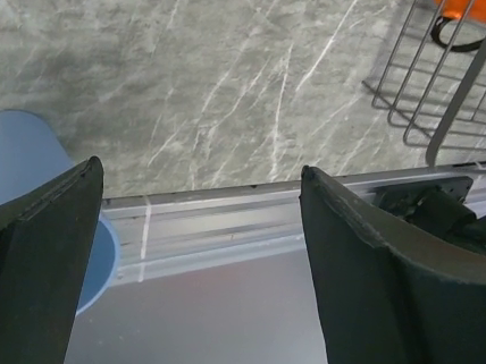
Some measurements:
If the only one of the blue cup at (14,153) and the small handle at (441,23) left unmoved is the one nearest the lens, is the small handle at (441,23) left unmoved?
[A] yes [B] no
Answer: [B] no
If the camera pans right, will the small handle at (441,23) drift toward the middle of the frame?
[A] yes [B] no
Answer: [A] yes
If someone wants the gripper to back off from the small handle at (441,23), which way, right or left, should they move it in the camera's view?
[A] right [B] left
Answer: [B] left
